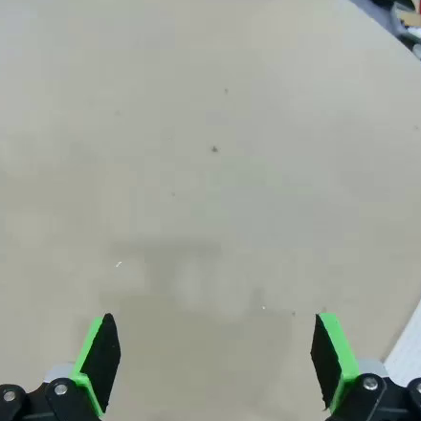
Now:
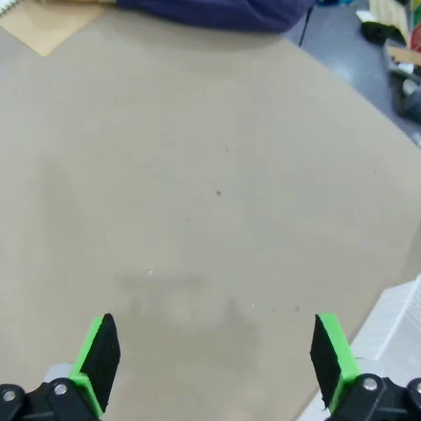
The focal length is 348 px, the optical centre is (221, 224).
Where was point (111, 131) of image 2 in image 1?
[68, 74]
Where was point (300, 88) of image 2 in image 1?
[320, 21]
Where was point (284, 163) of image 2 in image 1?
[304, 111]
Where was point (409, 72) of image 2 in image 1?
[420, 36]
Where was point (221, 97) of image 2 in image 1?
[217, 27]
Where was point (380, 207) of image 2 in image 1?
out of view
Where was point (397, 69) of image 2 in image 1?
[407, 33]
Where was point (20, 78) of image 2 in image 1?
out of view
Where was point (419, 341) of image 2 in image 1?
out of view
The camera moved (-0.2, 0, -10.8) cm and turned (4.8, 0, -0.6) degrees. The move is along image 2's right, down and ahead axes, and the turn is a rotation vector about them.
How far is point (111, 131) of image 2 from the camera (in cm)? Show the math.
Match in image 1: (68, 74)
Lens distortion: too large to triangulate
Depth ≈ 36.9 cm
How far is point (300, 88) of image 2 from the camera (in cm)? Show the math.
Match in image 1: (320, 21)
Lens distortion: too large to triangulate
Depth ≈ 42.7 cm
